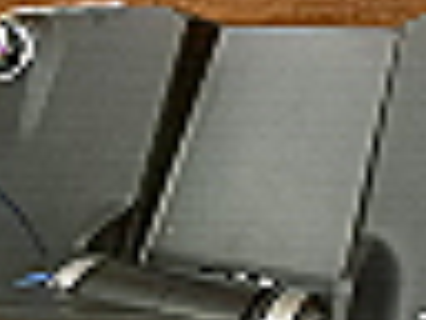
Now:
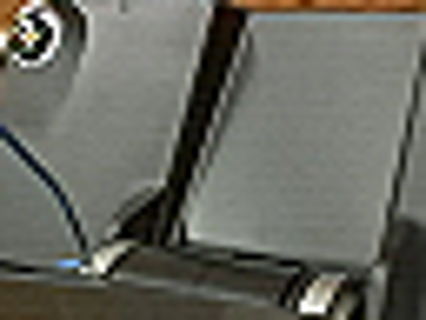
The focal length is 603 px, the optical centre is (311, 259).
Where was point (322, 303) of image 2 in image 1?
[286, 319]
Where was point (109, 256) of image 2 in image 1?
[77, 270]
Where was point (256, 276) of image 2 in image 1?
[222, 290]
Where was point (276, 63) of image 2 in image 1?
[247, 78]
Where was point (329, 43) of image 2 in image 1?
[300, 59]
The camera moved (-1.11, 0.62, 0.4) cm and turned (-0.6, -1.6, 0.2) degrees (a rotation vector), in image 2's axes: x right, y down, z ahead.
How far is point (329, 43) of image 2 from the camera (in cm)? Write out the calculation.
Same point in image 1: (300, 59)
Lens distortion: small
Corrected for the turn = (300, 59) rotated by (0.6, 1.6, -0.2) degrees = (316, 52)
Shift in x = 316 - 329 = -13 px
Pixels from centre = 316 - 311 = 5 px
Depth = (focal length * move right - pixels from centre * move ahead) / shift = (603 * (-1.11) - 5 * 0.4) / (-13) = (-669.33 - 2) / (-13) = -671.33 / (-13) = 51.6 cm
